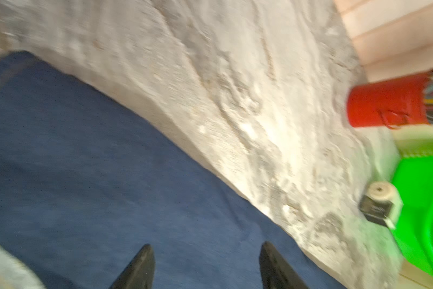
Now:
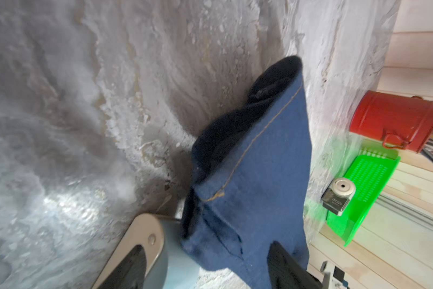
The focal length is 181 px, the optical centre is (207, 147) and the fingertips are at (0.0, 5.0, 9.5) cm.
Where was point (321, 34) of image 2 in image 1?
[249, 49]
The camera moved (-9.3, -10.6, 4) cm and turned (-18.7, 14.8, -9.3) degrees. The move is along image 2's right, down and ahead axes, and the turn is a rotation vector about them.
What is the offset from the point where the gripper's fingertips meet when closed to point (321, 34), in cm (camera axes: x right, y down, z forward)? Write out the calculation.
Same point in image 1: (249, 49)
Lens distortion: small
Corrected for the turn = (249, 49) rotated by (18.7, -14.8, 9.3) degrees = (230, -33)
Shift in x = 230 - 321 = -91 px
Pixels from centre = 230 - 207 = 23 px
Depth = (focal length · move right - pixels from centre · move ahead) / shift = (181 · (-9.3) - 23 · 4) / (-91) = (-1683.3 - 92) / (-91) = -1775.3 / (-91) = 19.5 cm
Right of the camera ≈ 12.4 cm
Down from the camera ≈ -11.4 cm
From the fingertips = (right, down, depth) - fingertips = (12.4, -11.4, 19.5) - (0.0, 5.0, 9.5) = (12.4, -16.4, 10.0) cm
Between the fingers? no
